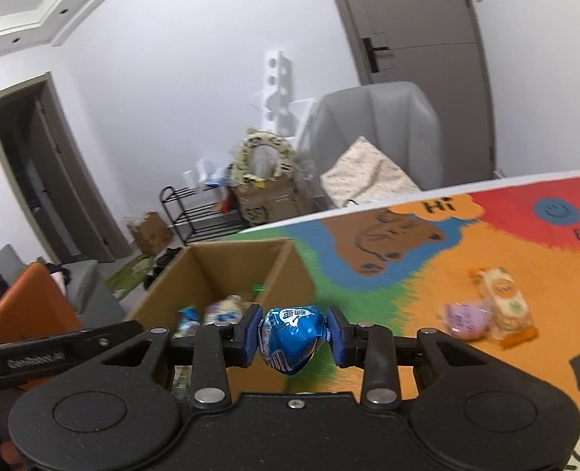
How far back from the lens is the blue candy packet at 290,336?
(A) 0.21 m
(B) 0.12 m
(B) 0.12 m

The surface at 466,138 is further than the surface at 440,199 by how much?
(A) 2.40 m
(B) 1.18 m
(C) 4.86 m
(B) 1.18 m

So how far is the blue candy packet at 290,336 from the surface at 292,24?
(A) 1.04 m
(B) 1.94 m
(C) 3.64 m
(B) 1.94 m

